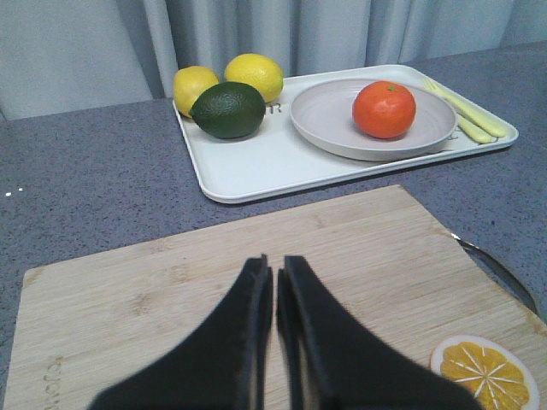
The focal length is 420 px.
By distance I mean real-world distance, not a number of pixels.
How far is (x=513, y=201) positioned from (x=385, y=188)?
0.394 feet

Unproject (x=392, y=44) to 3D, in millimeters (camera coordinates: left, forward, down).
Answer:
(-200, 712, -239)

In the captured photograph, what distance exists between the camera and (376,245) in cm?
34.4

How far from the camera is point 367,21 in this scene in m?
0.672

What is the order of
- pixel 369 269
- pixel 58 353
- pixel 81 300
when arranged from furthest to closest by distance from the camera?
pixel 369 269, pixel 81 300, pixel 58 353

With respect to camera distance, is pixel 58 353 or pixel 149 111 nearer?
pixel 58 353

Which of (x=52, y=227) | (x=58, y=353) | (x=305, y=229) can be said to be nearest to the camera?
(x=58, y=353)

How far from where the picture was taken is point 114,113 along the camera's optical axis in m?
0.571

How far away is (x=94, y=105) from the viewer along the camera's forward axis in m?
0.586

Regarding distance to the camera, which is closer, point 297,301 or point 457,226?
point 297,301

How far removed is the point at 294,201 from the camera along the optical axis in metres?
0.413

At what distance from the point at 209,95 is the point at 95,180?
15.5cm

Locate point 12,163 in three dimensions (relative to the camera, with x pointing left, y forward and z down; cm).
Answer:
(29.2, 47.1, -2.5)

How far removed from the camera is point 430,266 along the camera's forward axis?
326 mm

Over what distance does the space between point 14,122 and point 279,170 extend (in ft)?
1.185

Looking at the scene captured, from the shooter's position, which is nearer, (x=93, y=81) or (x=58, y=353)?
(x=58, y=353)

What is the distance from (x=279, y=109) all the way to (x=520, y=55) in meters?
0.478

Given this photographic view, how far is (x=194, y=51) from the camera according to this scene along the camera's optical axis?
2.048 feet

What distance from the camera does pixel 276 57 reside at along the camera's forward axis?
0.648 m

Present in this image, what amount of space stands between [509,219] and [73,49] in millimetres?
533

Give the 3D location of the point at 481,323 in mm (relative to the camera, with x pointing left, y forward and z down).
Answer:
(-139, 284, 92)

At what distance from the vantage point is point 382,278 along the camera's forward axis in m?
0.316
